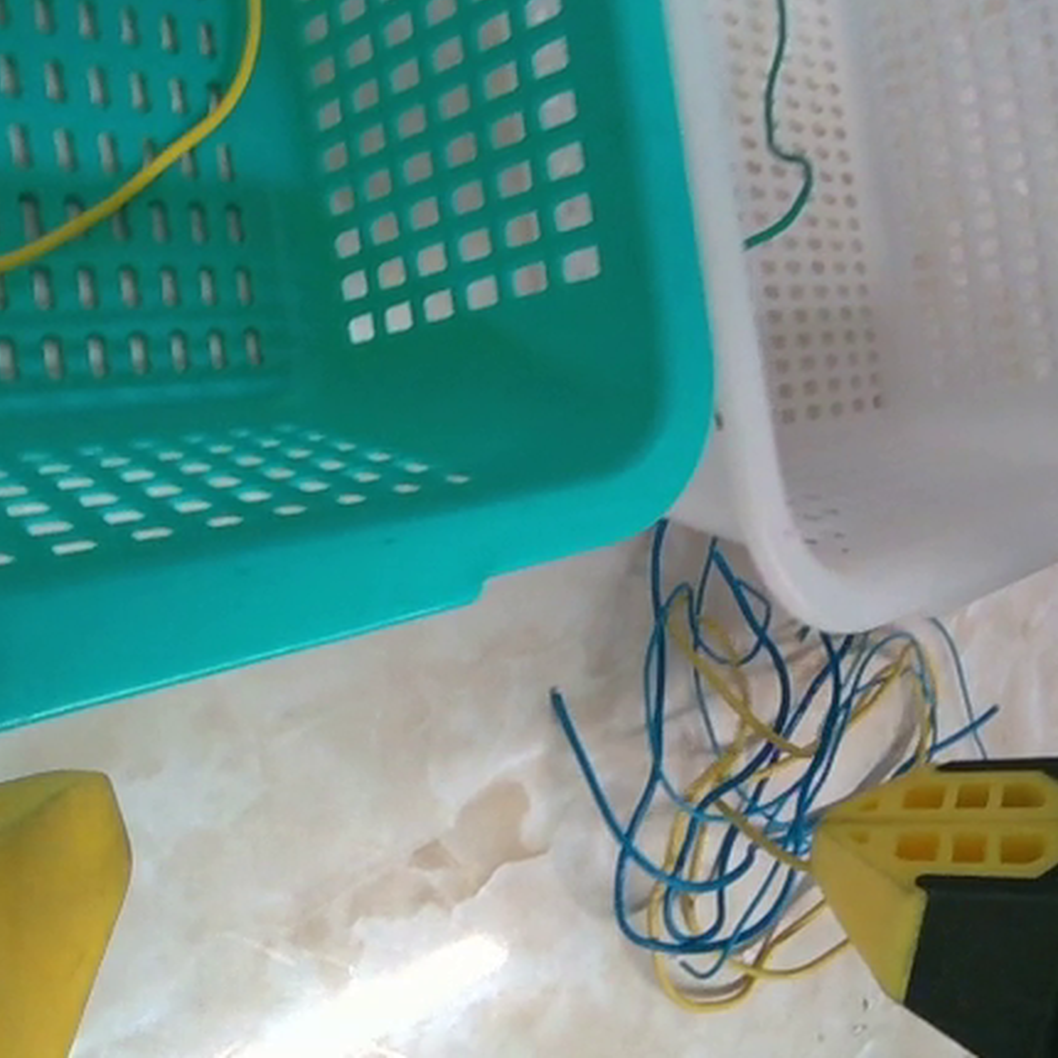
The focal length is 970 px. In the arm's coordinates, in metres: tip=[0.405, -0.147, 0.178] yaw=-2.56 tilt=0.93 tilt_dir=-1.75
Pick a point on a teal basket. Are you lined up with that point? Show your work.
Teal basket: at (377, 362)
Where the gripper would land if lowered vertically: (107, 713)
Error right in the picture ≈ 0.046 m
Error up in the picture ≈ 0.082 m
Picture right, in the arm's axes = (cos(yaw), sin(yaw)) = (cos(-2.56), sin(-2.56)) = (-0.836, -0.549)
Picture up, in the arm's axes = (-sin(yaw), cos(yaw)) = (0.549, -0.836)
Move = error right · picture right + error up · picture up = 0.046 · (-0.836, -0.549) + 0.082 · (0.549, -0.836) = (0.007, -0.094) m
Goal = tip + move = (0.405, -0.147) + (0.007, -0.094) = (0.412, -0.241) m
Length of the move = √(0.007² + (-0.094)²) = 0.094 m
Lined up (within 0.02 m)? 0.094 ≥ 0.02, so no
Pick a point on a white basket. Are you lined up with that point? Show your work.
White basket: at (950, 382)
Where the gripper would land if lowered vertically: (107, 713)
Error right in the picture ≈ 0.310 m
Error up in the picture ≈ 0.124 m
Picture right, in the arm's axes = (cos(yaw), sin(yaw)) = (cos(-2.56), sin(-2.56)) = (-0.836, -0.549)
Picture up, in the arm's axes = (-sin(yaw), cos(yaw)) = (0.549, -0.836)
Move = error right · picture right + error up · picture up = 0.310 · (-0.836, -0.549) + 0.124 · (0.549, -0.836) = (-0.191, -0.274) m
Goal = tip + move = (0.405, -0.147) + (-0.191, -0.274) = (0.214, -0.421) m
Length of the move = √((-0.191)² + (-0.274)²) = 0.334 m
Lined up (within 0.02 m)? 0.334 ≥ 0.02, so no
